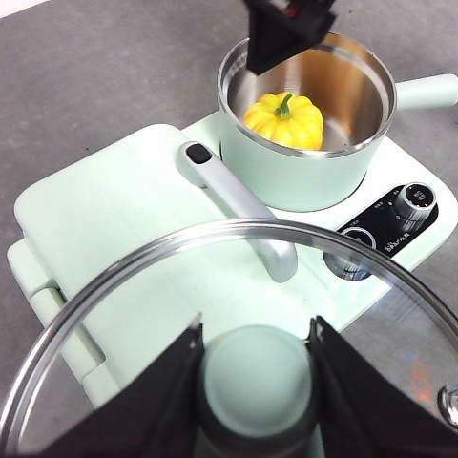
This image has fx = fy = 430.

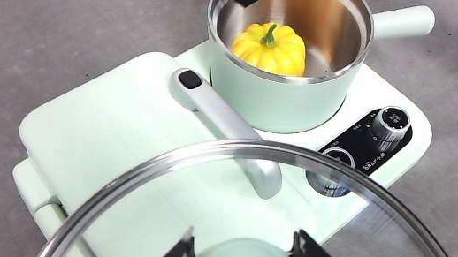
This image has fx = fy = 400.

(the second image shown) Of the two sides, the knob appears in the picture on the right.
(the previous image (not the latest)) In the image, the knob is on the right.
